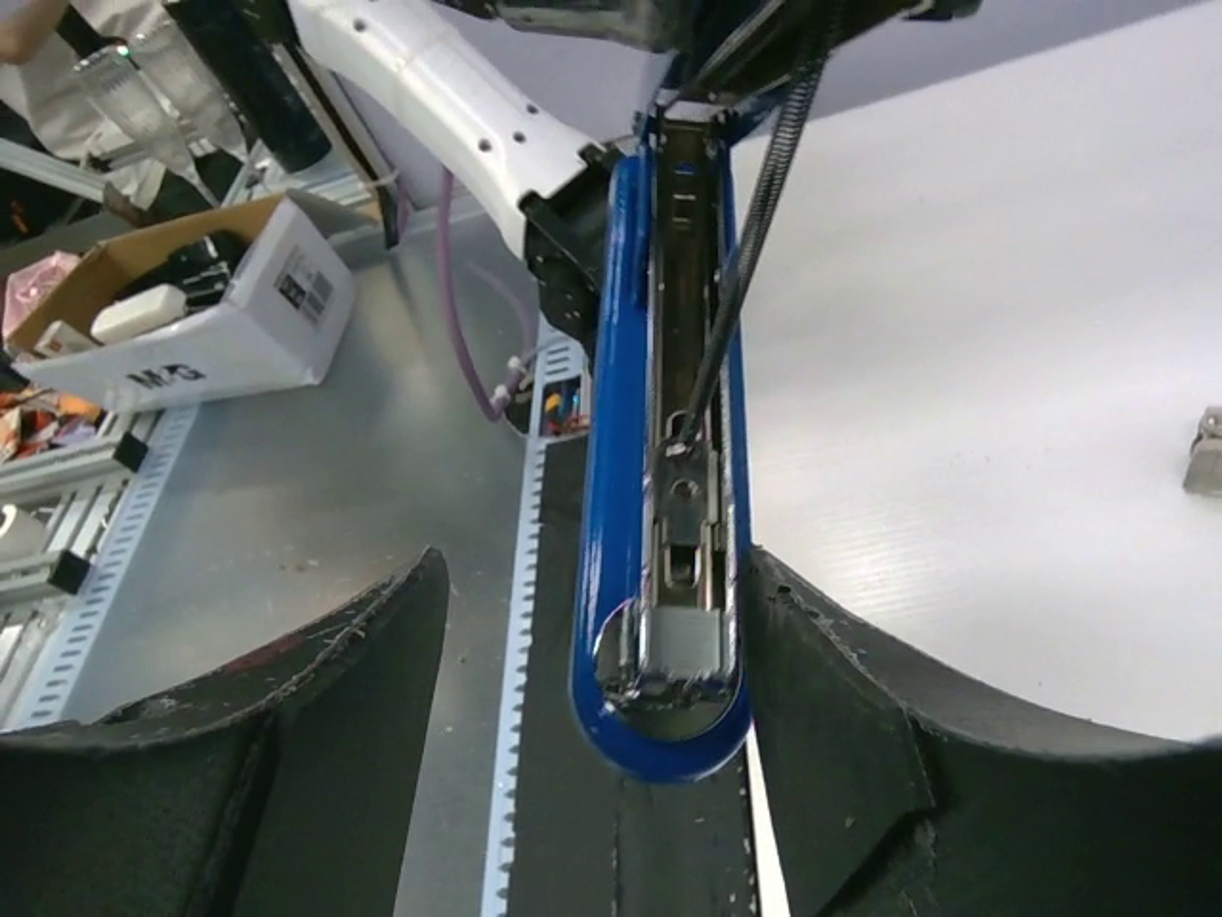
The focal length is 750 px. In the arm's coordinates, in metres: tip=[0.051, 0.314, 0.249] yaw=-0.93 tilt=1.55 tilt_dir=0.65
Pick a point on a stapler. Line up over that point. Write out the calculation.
Stapler: pixel (621, 480)
Going straight down, the gripper lands at: (592, 566)
Offset right in the image: about 0.010 m
Offset up in the image: about 0.013 m
Image right, in the arm's axes = (cos(yaw), sin(yaw)) = (cos(-0.93), sin(-0.93)) = (0.598, -0.802)
Image up, in the arm's axes = (-sin(yaw), cos(yaw)) = (0.802, 0.598)
Move = offset right * image right + offset up * image up = 0.010 * (0.598, -0.802) + 0.013 * (0.802, 0.598) = (0.016, 0.000) m
Target = tip + move = (0.051, 0.314) + (0.016, 0.000) = (0.067, 0.314) m
Distance to move = sqrt(0.016^2 + 0.000^2) = 0.016 m
Lined up to begin with (within 0.02 m)? 0.016 < 0.02, so yes
